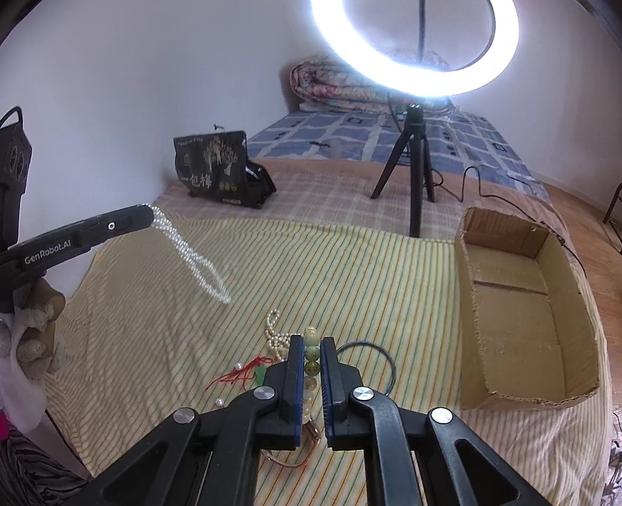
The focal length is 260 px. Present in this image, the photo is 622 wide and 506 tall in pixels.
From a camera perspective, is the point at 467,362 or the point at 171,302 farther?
the point at 171,302

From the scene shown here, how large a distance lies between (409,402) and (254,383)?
15.6cm

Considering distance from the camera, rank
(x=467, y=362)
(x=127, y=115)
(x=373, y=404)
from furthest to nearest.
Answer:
1. (x=127, y=115)
2. (x=467, y=362)
3. (x=373, y=404)

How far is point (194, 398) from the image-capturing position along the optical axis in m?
0.224

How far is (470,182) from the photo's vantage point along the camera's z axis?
48.4 centimetres

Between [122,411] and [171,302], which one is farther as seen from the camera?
[171,302]

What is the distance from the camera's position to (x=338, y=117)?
960mm

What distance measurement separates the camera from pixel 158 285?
34.8cm

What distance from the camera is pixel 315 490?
0.152m

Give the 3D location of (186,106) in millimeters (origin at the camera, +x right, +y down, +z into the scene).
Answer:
(-347, -423, 580)

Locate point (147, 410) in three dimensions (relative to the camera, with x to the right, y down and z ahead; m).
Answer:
(-0.189, 0.177, 0.210)

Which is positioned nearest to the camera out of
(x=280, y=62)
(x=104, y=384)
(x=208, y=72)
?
(x=104, y=384)

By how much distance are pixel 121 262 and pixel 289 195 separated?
35.8 cm

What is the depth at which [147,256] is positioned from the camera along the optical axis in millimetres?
400

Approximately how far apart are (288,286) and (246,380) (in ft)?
0.427

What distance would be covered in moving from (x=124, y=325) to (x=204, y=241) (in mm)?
195

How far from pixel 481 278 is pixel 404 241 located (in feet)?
0.418

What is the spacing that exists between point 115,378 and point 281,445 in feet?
1.085

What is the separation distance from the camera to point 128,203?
1.617 feet

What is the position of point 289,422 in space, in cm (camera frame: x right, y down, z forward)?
(-0.6, 4.7, 6.1)

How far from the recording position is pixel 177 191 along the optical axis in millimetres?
578

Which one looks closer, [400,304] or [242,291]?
[400,304]

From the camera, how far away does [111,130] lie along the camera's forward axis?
1.291 ft
